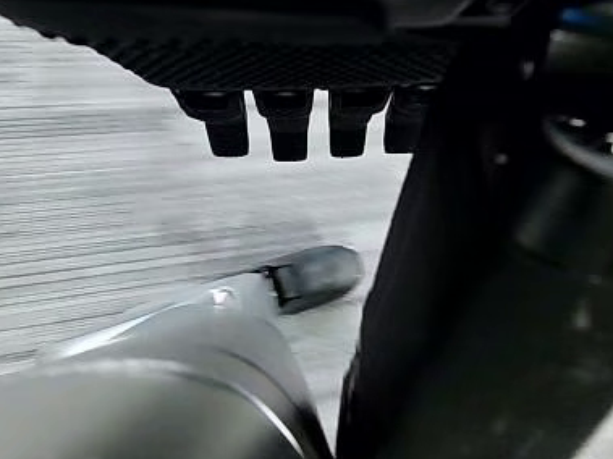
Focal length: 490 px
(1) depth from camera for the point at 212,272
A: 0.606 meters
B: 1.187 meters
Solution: A
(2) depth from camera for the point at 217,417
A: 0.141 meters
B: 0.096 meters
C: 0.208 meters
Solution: B
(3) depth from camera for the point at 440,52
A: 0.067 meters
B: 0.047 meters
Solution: A
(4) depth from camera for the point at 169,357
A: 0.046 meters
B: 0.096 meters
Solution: B
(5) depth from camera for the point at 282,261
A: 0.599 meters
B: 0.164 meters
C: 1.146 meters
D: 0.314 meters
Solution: A
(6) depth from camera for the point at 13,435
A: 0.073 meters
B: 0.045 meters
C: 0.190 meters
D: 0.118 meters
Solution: A
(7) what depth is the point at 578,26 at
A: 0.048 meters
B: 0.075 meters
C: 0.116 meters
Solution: A
